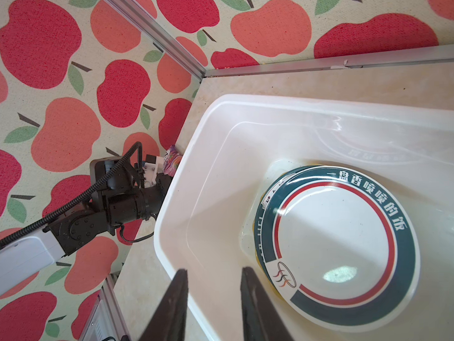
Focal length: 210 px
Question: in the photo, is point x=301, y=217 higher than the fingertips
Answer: yes

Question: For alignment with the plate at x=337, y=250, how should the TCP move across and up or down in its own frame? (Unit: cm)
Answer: 15.9 centimeters right / 12.2 centimeters down

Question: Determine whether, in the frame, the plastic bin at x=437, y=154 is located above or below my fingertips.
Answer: above

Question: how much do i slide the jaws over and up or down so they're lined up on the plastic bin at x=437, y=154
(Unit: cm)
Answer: 17.5 centimeters right / 2.0 centimeters up

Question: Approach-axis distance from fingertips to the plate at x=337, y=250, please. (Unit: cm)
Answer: 12.9 centimeters

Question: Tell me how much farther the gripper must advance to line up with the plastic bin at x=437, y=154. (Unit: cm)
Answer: 8.7 centimeters

